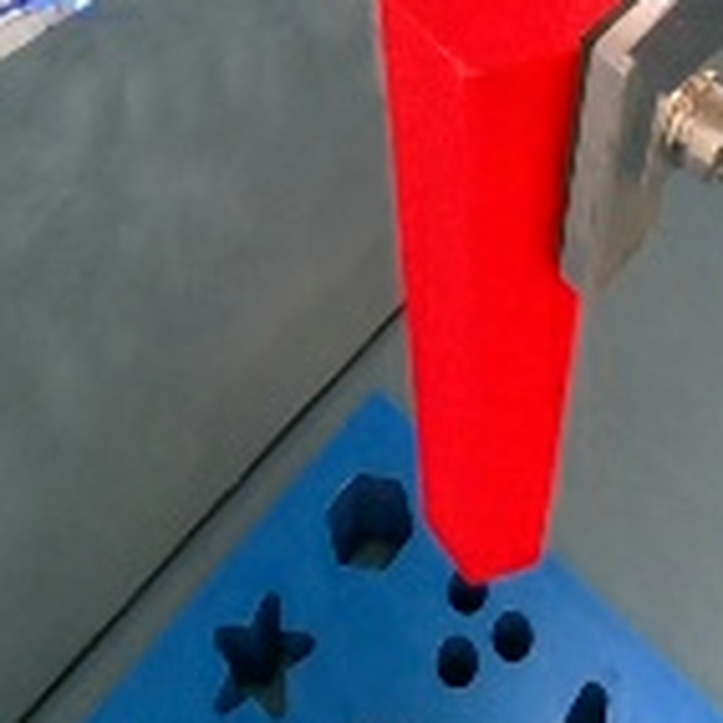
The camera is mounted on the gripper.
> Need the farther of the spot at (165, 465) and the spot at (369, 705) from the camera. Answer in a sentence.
Measured from the camera, the farther of the spot at (165, 465) and the spot at (369, 705) is the spot at (165, 465).
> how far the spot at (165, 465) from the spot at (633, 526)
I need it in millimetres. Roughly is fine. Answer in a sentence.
The straight-line distance between the spot at (165, 465) and the spot at (633, 526) is 257 millimetres.
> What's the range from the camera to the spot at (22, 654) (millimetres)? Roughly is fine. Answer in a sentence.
Looking through the camera, the spot at (22, 654) is about 411 millimetres away.
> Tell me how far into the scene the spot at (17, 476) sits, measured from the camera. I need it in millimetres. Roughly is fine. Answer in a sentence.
Relative to the camera, the spot at (17, 476) sits at a depth of 412 millimetres.
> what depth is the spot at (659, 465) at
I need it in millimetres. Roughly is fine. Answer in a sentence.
Along the camera's viewing axis, the spot at (659, 465) is 447 millimetres out.
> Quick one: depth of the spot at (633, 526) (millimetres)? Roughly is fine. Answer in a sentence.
Relative to the camera, the spot at (633, 526) sits at a depth of 431 millimetres.
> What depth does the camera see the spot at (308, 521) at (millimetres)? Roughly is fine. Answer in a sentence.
From where the picture was taken, the spot at (308, 521) is about 398 millimetres away.
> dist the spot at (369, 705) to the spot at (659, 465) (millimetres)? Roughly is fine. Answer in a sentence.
The real-world distance between the spot at (369, 705) and the spot at (659, 465) is approximately 205 millimetres.
